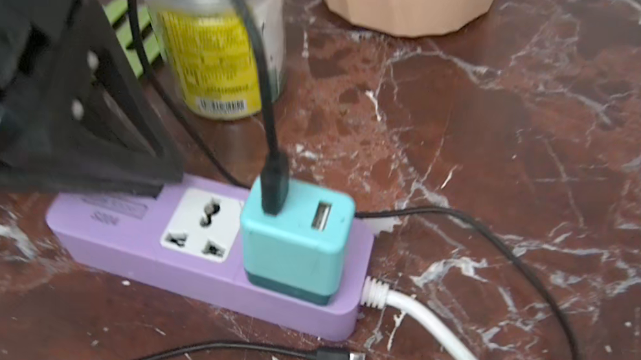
Of the matte lavender power strip and the teal cube charger, the camera is farther from the matte lavender power strip.
The segment joining the matte lavender power strip at (108, 227) and the teal cube charger at (294, 243) has a length of 10.7 cm.
Edge to edge, the teal cube charger spans 3.9 cm.
